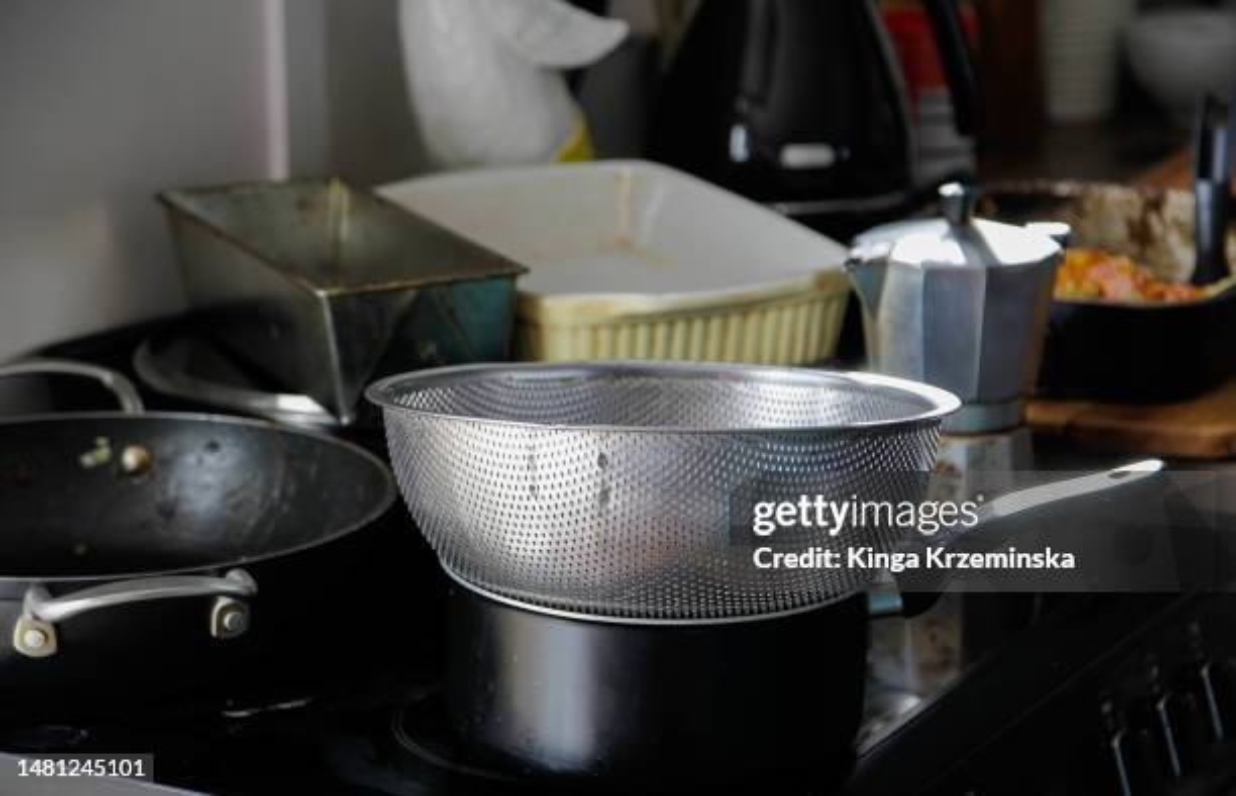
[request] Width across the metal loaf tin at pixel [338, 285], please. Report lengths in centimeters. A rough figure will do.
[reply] 11 cm
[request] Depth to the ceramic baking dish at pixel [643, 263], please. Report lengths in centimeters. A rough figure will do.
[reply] 194 cm
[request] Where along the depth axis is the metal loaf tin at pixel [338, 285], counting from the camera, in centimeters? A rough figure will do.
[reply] 164 cm
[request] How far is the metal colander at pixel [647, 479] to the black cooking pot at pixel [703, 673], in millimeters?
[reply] 91 mm
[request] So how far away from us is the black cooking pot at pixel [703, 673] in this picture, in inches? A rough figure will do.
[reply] 54 in
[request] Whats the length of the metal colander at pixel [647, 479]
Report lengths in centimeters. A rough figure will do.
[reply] 22 cm
